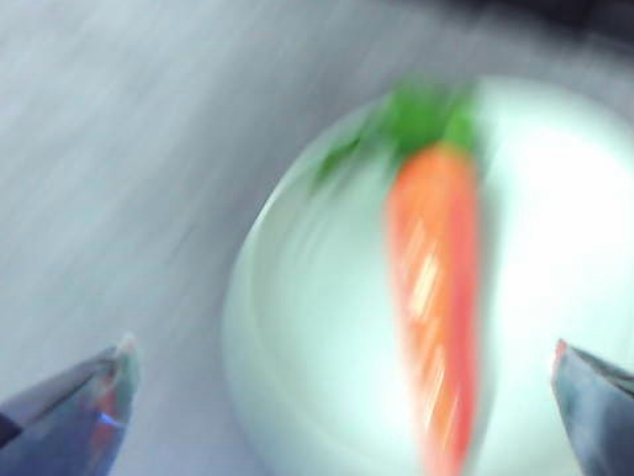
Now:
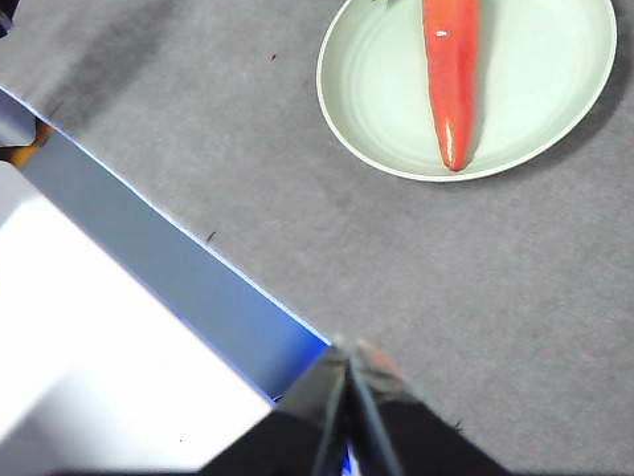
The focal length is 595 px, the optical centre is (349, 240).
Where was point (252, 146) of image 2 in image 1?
[145, 393]
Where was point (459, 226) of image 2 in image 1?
out of view
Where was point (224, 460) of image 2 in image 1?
on the gripper
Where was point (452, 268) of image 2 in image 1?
out of view
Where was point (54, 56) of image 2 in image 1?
out of view
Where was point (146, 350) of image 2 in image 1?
out of view
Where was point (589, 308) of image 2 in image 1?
out of view
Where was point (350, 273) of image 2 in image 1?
out of view
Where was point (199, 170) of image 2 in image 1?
hidden
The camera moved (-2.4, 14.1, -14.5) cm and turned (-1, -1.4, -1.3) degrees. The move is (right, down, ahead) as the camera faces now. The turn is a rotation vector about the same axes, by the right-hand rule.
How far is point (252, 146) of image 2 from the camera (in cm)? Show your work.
Match in image 1: (145, 393)
Lens distortion: small
Corrected for the turn = (145, 393) rotated by (1, 1.4, 1.3) degrees = (159, 376)
Parallax in y = 376 − 146 = 230 px
Pixels from centre = 376 − 240 = 136 px
Depth = (focal length × move down − pixels from centre × move ahead) ÷ parallax = (595 × 14.1 − 136 × (-14.5)) ÷ 230 = (8389.5 − (-1972)) ÷ 230 = 10361.5 ÷ 230 = 45.0 cm
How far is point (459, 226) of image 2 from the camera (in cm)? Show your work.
Match in image 1: out of view, so can't triangulate
Depth by eye ≈ 38.0 cm
